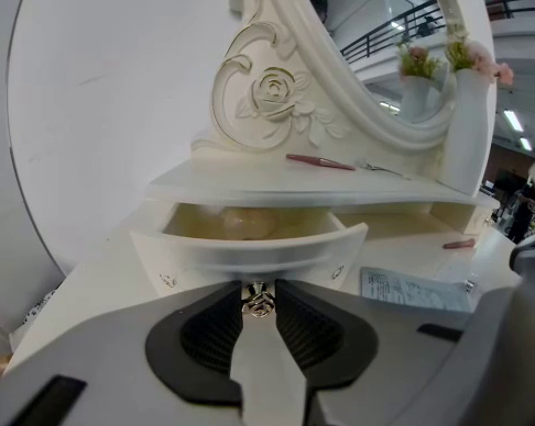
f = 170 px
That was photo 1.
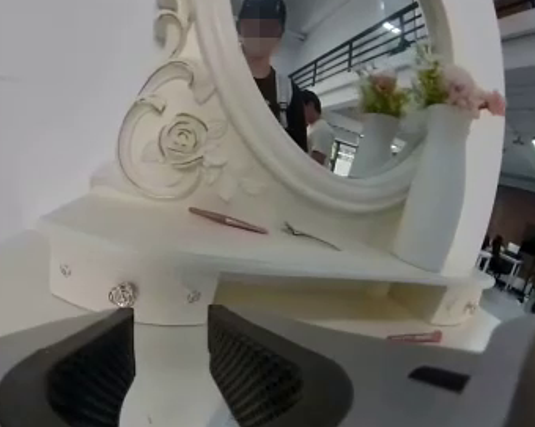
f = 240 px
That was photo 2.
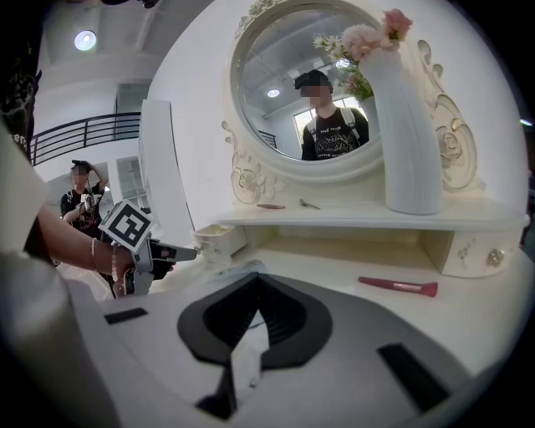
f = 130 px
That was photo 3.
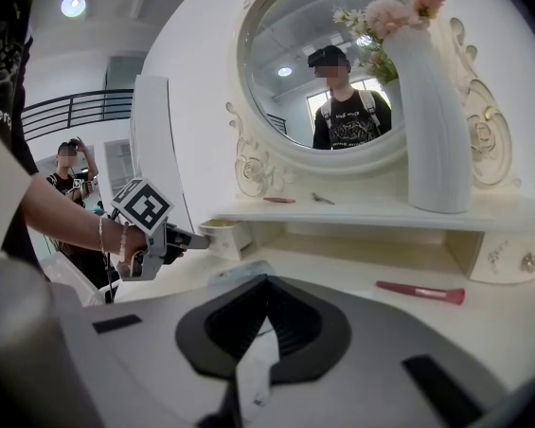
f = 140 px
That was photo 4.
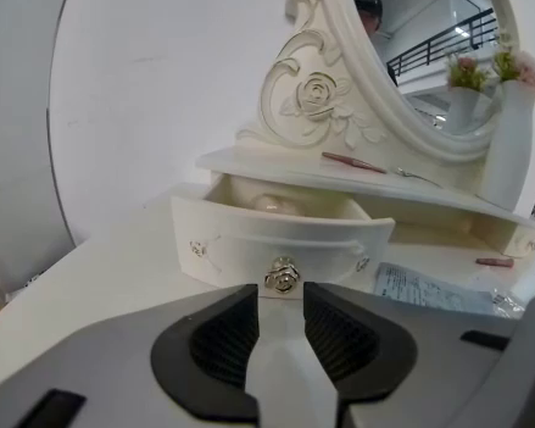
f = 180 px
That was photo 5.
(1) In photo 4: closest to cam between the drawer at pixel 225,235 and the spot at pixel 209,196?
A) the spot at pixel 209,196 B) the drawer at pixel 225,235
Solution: B)
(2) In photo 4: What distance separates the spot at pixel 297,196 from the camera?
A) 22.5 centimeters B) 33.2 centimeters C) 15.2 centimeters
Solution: B)
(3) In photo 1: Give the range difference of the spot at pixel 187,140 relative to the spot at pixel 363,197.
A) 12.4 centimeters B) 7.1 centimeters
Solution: B)
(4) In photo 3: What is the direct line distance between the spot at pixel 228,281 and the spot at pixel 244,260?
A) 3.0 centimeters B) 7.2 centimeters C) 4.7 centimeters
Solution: B)
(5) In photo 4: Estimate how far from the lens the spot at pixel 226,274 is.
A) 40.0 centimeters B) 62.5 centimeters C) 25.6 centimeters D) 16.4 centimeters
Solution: C)
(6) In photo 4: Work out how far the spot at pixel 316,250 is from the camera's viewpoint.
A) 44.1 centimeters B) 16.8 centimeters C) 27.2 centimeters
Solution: C)
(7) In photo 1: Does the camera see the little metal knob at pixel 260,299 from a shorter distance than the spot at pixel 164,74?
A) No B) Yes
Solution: B)
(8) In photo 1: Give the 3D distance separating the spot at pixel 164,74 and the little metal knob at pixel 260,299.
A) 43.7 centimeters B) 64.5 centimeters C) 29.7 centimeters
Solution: C)
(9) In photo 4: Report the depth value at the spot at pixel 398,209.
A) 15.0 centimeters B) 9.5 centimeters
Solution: A)
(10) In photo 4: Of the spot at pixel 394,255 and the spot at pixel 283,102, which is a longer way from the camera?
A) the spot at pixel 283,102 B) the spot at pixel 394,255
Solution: A)
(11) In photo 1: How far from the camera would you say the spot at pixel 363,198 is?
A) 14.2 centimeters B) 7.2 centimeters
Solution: A)
